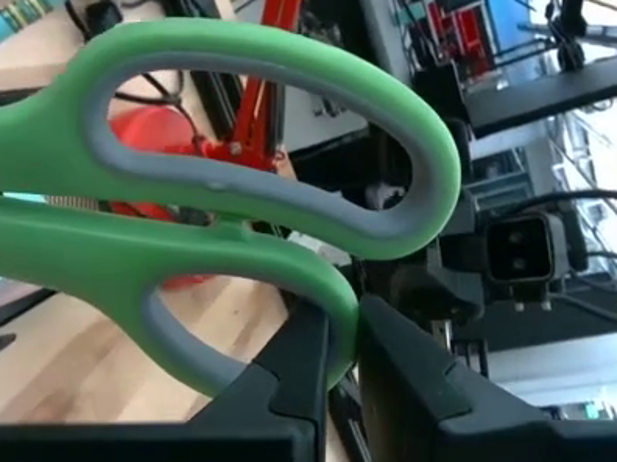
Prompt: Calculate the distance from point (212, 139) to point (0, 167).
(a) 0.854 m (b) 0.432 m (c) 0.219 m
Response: b

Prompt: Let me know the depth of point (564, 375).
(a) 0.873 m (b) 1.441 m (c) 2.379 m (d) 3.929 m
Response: d

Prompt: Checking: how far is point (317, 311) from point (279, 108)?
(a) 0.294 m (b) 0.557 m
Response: a

